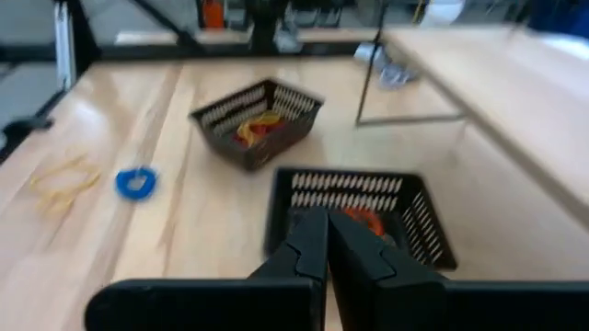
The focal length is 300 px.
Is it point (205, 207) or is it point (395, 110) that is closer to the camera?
point (205, 207)

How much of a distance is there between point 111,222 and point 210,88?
31.7cm

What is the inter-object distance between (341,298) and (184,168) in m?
0.34

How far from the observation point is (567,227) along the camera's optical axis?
33.1 cm

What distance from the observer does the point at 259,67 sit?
0.63 meters

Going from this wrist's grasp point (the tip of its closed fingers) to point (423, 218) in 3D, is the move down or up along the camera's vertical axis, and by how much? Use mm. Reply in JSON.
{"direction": "down", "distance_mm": 31}

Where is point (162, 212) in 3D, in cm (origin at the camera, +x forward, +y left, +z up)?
(32.6, 14.8, -5.0)

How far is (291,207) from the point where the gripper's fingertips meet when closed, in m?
0.22

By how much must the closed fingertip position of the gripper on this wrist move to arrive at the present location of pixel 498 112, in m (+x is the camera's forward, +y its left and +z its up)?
(0.115, -0.143, 0.060)

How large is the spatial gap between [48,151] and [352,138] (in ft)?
1.40

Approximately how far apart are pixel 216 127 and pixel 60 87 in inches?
13.78

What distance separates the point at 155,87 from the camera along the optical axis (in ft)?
1.79

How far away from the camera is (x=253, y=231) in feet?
1.03

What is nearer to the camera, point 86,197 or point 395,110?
point 86,197

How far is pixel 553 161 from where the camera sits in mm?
183

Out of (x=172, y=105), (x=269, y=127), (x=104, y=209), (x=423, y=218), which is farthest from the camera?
(x=172, y=105)

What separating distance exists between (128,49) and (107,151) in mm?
342

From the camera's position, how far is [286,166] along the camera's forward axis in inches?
12.12

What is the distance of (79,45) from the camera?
58.2 cm

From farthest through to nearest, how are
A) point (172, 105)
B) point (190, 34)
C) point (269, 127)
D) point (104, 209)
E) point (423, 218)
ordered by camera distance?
point (190, 34) → point (172, 105) → point (269, 127) → point (104, 209) → point (423, 218)

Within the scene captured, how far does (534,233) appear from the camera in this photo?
32.4 centimetres

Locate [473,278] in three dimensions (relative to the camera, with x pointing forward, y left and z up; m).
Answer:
(0.283, -0.171, -0.107)

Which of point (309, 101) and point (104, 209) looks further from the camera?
point (309, 101)

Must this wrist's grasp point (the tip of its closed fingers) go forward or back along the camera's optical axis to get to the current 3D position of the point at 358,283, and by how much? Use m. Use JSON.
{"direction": "back", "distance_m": 0.044}

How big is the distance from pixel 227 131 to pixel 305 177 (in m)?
0.18

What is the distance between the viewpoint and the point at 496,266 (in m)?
0.29

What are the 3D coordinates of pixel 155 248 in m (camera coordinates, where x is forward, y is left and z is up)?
(0.293, 0.140, -0.081)
